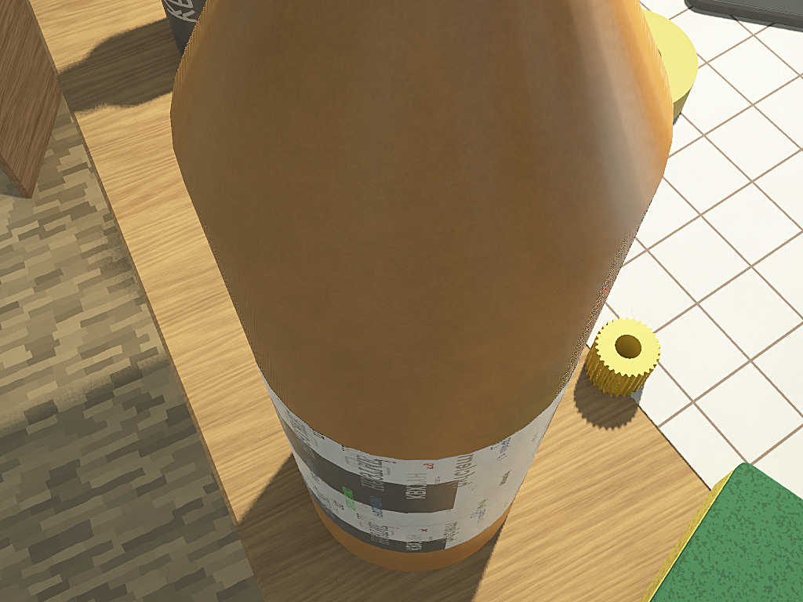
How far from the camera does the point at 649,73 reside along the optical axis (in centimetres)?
13.6

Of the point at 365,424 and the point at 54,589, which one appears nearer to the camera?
the point at 365,424

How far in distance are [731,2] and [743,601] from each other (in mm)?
314

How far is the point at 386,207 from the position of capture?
12.2cm

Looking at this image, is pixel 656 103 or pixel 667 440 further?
pixel 667 440

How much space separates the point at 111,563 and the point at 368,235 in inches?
41.12

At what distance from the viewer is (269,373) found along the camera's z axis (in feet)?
0.64

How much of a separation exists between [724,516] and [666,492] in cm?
3.8

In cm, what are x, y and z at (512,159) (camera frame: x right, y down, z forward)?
(1.5, -2.0, 12.0)

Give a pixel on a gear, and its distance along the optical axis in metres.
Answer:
(628,346), 0.368 metres

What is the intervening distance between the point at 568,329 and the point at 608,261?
21 mm

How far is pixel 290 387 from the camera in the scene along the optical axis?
18.8cm

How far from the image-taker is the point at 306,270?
0.434 feet

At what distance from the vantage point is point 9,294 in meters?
1.22

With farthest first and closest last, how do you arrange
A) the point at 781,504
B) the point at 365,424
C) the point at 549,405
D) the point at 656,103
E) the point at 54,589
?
the point at 54,589 → the point at 781,504 → the point at 549,405 → the point at 365,424 → the point at 656,103

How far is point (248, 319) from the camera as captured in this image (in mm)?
171

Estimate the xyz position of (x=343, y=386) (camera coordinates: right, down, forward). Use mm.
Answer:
(-11, 17, 167)

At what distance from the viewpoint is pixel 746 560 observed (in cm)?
31.0
